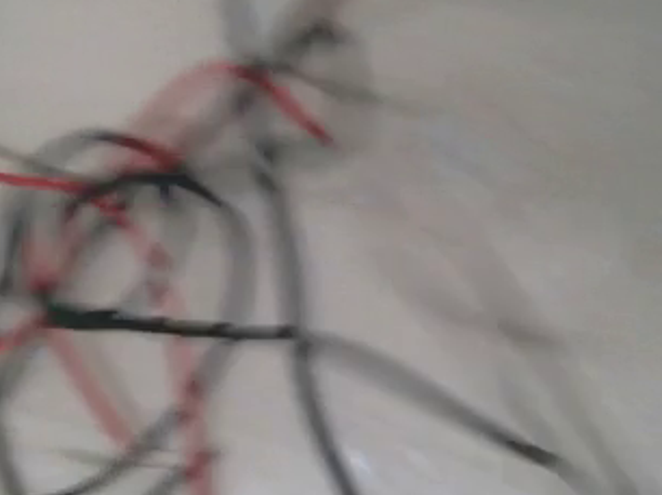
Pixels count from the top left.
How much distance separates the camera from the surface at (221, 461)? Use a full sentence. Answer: Along the camera's viewing axis, the surface at (221, 461) is 24.7 centimetres out.
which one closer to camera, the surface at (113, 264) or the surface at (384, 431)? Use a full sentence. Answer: Of the surface at (113, 264) and the surface at (384, 431), the shallower in depth is the surface at (384, 431).
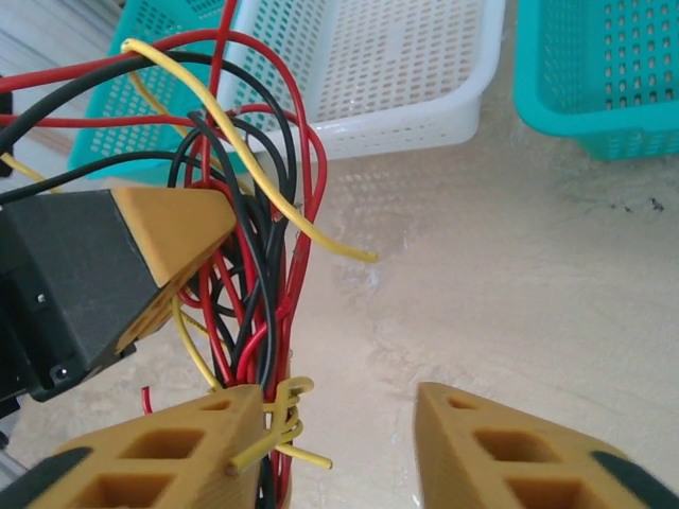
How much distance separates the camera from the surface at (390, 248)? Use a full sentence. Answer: Along the camera's viewing axis, the surface at (390, 248) is 38.0 centimetres out.
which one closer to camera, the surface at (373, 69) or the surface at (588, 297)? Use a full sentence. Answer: Of the surface at (373, 69) and the surface at (588, 297), the shallower in depth is the surface at (588, 297).
